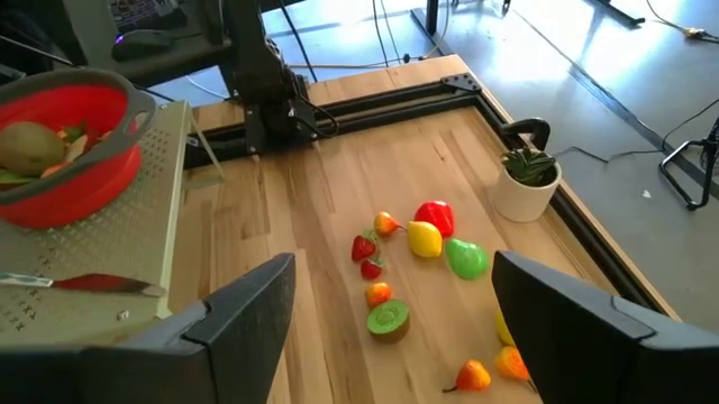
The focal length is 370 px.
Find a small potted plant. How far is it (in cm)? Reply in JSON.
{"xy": [526, 184], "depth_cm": 48.1}
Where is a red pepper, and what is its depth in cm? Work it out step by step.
Location: (435, 216)
Edge pixels: (420, 206), (454, 225)
Span in pixels = sqrt((454 - 420)**2 + (225 - 206)**2) = 39 px
Physical span ~ 5.4 cm
Distance from the camera = focal length * physical span / span in pixels = 370 * 5.4 / 39 = 51.2 cm
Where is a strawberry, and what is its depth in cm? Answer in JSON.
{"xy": [363, 247], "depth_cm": 47.8}
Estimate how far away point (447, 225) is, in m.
0.50
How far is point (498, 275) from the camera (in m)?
0.10
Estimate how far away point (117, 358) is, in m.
0.04
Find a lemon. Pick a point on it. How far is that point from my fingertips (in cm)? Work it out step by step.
Where the fingertips would meet: pixel (401, 264), depth ~ 10.9 cm
Lemon: pixel (422, 238), depth ~ 47.1 cm
Forward = object depth - fingertip depth = 47.1 - 10.9 = 36.2 cm
Right of the fingertips ~ 6.3 cm
Down from the fingertips ~ 2.8 cm
Distance = sqrt(forward**2 + right**2 + down**2) = sqrt(36.2**2 + 6.3**2 + 2.8**2) = 36.9 cm
